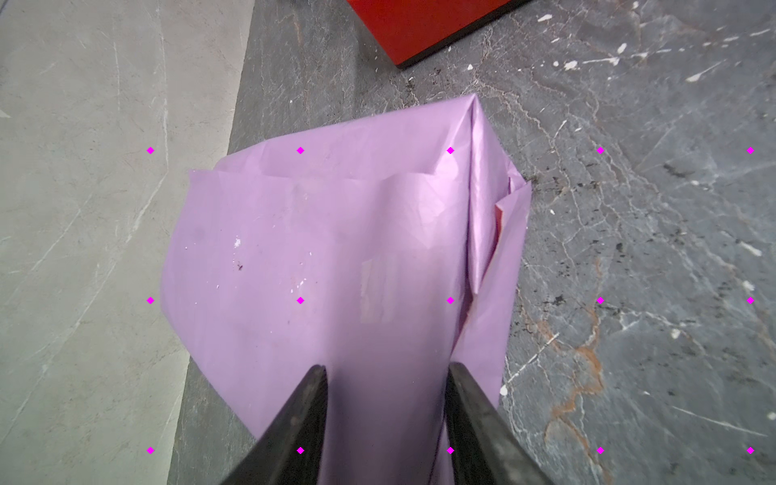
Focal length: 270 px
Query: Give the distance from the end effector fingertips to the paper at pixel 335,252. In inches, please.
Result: around 1.9 inches
